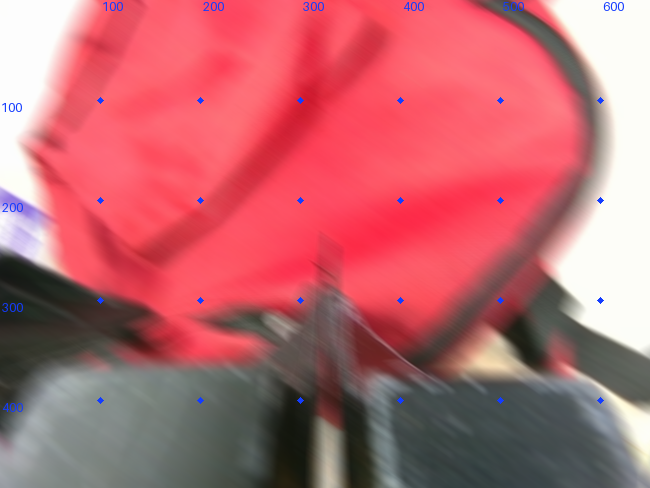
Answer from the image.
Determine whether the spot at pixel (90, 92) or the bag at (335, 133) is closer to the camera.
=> bag at (335, 133)
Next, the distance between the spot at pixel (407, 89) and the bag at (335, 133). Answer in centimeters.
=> 5.2
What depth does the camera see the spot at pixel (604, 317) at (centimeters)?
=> 21.0
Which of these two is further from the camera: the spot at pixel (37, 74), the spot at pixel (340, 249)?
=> spot at pixel (37, 74)
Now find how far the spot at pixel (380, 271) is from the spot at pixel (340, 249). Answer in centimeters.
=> 3.5
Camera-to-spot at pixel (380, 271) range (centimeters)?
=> 20.9
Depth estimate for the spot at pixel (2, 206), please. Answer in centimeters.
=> 42.4
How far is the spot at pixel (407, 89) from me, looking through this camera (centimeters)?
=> 24.4
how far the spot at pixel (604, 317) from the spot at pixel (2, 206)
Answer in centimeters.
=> 54.9
